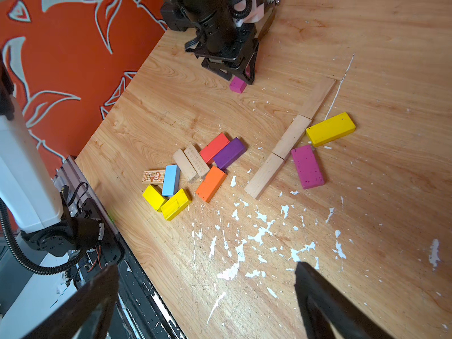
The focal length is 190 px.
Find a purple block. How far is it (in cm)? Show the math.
Location: (312, 179)
Endpoints: (301, 147), (314, 187)
Span in the image = √((314 - 301)² + (187 - 147)²) = 42 px
True span ≈ 6.1 cm
Distance from the camera = focal length · true span / span in the image = 190 · 6.1 / 42 = 27.6 cm
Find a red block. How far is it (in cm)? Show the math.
Location: (219, 143)
Endpoints: (203, 159), (226, 137)
Span in the image = √((226 - 203)² + (159 - 137)²) = 32 px
True span ≈ 6.0 cm
Distance from the camera = focal length · true span / span in the image = 190 · 6.0 / 32 = 35.6 cm
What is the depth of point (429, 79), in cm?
26.9
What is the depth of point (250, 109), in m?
0.381
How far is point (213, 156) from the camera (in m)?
0.366
